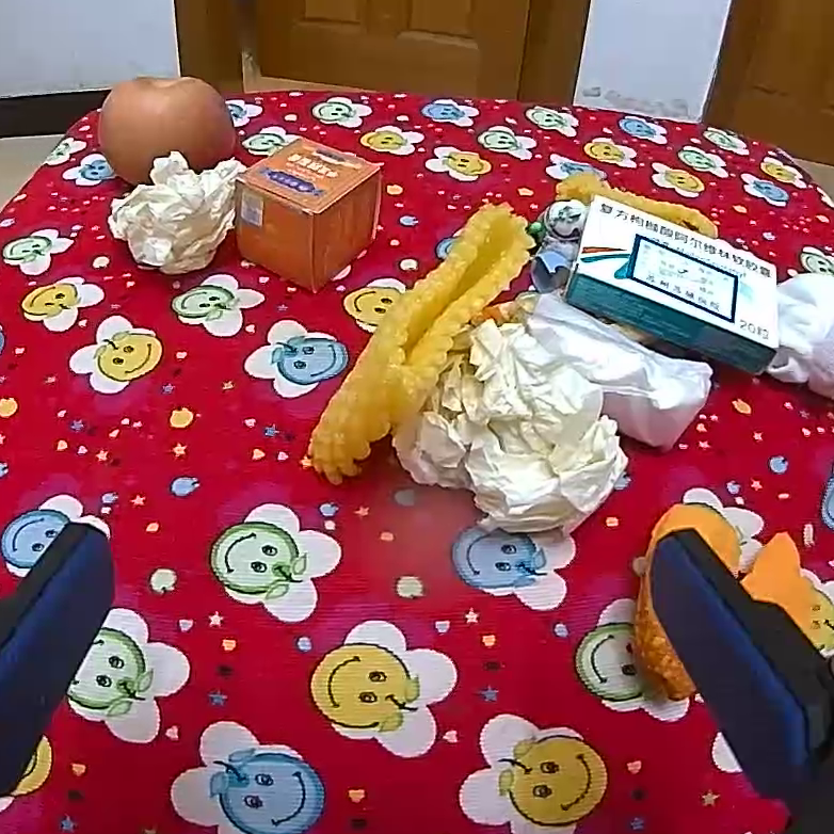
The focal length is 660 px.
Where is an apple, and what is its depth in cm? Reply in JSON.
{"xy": [165, 125], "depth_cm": 31.4}
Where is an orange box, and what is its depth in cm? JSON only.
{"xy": [309, 210], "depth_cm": 25.1}
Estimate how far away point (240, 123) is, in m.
0.40
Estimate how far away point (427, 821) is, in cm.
13.2
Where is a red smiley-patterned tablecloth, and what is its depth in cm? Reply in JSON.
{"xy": [286, 450], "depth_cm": 21.9}
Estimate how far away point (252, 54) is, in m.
1.84
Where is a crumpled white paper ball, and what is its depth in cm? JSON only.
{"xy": [526, 434], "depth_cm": 18.2}
